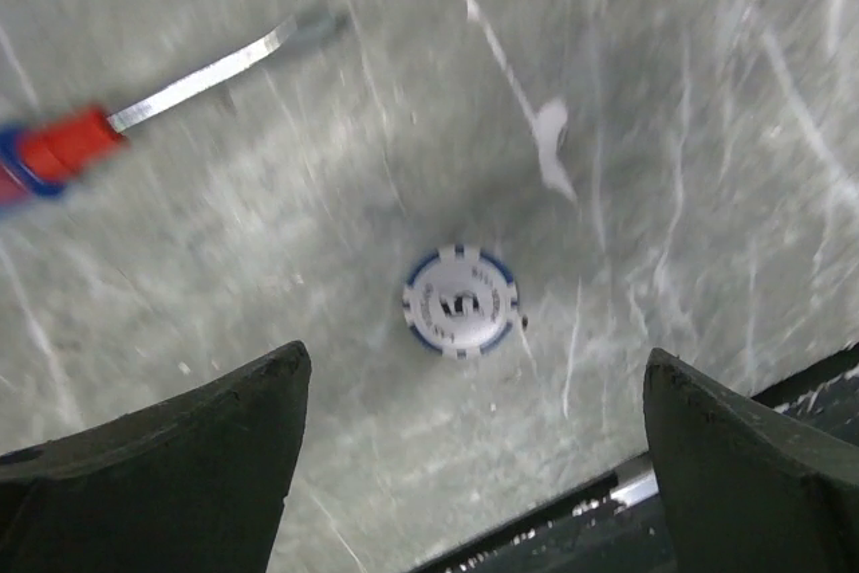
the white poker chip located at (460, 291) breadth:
4.0 centimeters
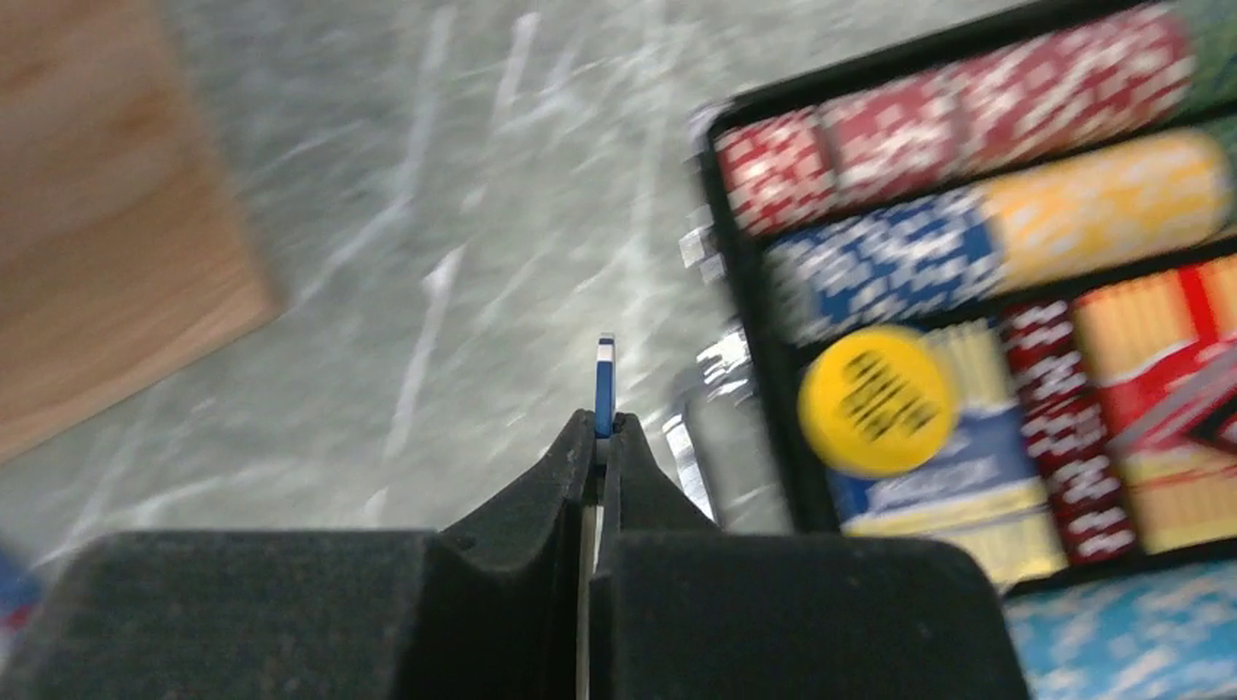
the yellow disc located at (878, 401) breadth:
5.2 centimeters
